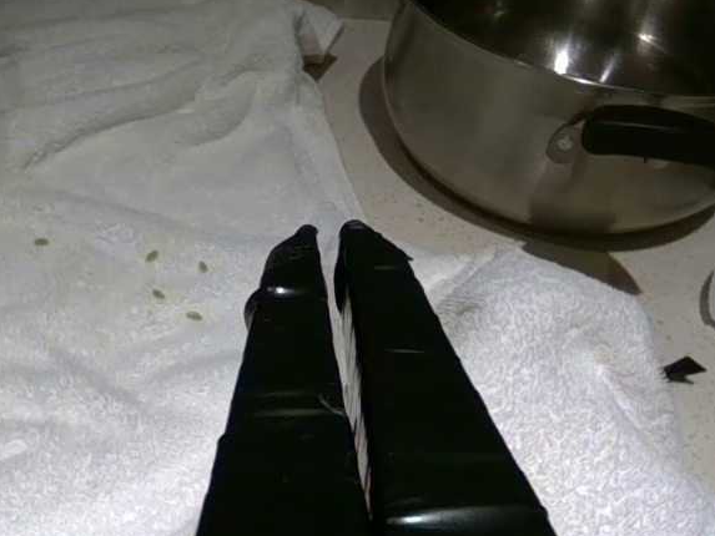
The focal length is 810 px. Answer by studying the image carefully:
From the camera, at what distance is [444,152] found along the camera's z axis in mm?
485

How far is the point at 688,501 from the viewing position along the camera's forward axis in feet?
0.94

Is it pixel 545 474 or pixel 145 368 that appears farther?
pixel 145 368

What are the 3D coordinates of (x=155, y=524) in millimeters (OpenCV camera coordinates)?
(-82, 103, 316)

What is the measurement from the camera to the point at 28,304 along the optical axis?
390 mm

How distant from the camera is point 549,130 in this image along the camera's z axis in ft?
1.43

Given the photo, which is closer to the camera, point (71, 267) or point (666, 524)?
point (666, 524)

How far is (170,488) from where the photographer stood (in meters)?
0.33

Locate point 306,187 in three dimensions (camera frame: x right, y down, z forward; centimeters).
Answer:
(-3.3, -4.9, 49.6)

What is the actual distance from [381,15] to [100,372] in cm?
41.6

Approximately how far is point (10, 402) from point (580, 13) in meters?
0.47

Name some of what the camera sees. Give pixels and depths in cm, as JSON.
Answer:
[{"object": "towel", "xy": [64, 332], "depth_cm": 38.1}]

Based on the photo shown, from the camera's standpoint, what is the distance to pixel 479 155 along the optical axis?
0.47 metres

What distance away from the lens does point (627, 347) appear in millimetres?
330

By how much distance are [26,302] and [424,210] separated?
24.0cm

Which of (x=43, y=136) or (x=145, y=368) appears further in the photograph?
(x=43, y=136)

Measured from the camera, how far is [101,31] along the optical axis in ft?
1.84

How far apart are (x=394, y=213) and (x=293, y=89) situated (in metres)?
0.13
